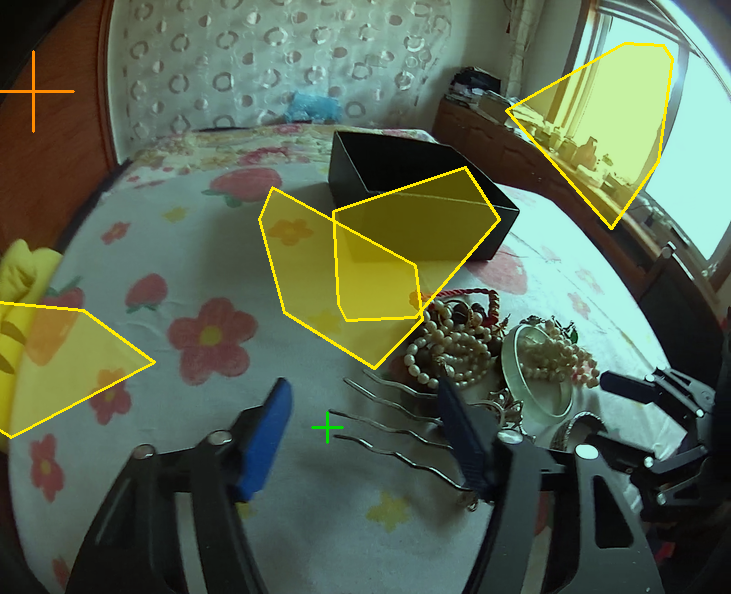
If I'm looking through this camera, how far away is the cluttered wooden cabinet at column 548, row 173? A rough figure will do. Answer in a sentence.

The cluttered wooden cabinet at column 548, row 173 sits 1102 millimetres from the camera.

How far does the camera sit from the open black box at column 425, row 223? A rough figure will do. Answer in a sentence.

The z-distance from the camera to the open black box at column 425, row 223 is 177 millimetres.

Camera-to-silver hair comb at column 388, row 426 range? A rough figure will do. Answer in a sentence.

The depth of the silver hair comb at column 388, row 426 is 130 millimetres.

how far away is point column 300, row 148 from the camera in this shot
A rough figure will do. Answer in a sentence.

Point column 300, row 148 appears at a camera distance of 983 millimetres.

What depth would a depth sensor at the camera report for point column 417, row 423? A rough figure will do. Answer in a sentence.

The distance from the camera to point column 417, row 423 is 133 millimetres.

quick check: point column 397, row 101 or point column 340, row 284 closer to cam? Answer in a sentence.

For point column 397, row 101 versus point column 340, row 284, closer to the camera is point column 340, row 284.

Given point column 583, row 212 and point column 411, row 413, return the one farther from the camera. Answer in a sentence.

Comparing point column 411, row 413 and point column 583, row 212, the more distant object is point column 583, row 212.

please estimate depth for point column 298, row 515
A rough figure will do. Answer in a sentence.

The distance from the camera to point column 298, row 515 is 96 millimetres.

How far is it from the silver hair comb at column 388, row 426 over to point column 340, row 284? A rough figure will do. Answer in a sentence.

Point column 340, row 284 lies at a distance from the silver hair comb at column 388, row 426 of about 94 millimetres.

